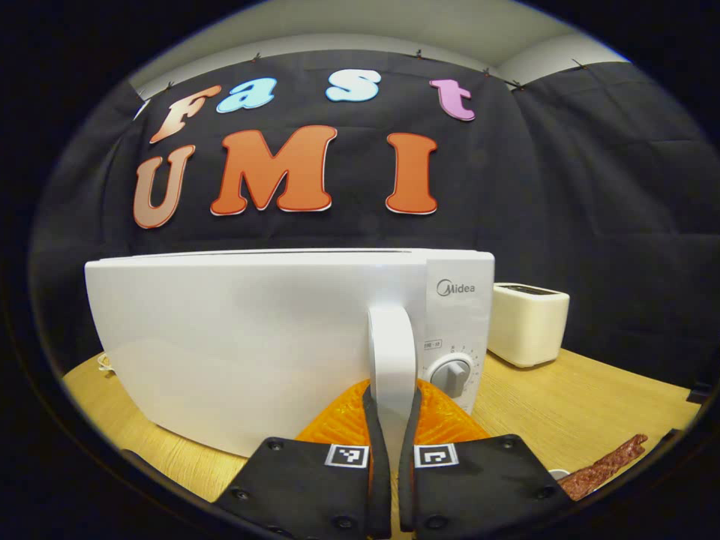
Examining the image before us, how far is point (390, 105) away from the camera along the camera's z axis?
0.646 m

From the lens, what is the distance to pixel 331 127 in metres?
0.633

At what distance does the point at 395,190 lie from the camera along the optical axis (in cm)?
67.0

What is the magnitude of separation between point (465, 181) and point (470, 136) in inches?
8.96

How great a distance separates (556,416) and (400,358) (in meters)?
0.312

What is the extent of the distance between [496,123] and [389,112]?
43.7cm

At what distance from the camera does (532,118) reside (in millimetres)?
529

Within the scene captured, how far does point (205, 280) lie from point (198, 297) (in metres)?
0.014

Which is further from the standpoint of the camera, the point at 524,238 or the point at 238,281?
the point at 524,238

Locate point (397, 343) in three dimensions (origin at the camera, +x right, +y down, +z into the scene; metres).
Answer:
(0.019, 0.043, 0.116)

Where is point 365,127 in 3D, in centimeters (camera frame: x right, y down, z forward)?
(0.4, -52.0, 64.4)

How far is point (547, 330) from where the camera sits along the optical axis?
0.309 m

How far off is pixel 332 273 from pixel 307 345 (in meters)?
0.053

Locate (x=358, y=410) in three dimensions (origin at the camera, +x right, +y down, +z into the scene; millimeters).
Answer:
(-3, 79, 100)

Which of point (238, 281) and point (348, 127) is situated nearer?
point (238, 281)

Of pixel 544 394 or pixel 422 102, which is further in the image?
pixel 422 102

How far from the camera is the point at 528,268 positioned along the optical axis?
0.712 meters

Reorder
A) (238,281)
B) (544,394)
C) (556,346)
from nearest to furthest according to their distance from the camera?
(238,281) < (544,394) < (556,346)

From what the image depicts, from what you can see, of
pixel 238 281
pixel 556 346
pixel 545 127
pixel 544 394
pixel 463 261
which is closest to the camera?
pixel 238 281

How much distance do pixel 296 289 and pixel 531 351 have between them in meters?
0.409

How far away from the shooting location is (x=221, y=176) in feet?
1.988

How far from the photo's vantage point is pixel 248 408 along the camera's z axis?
0.141 m

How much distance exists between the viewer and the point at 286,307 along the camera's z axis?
0.448ft
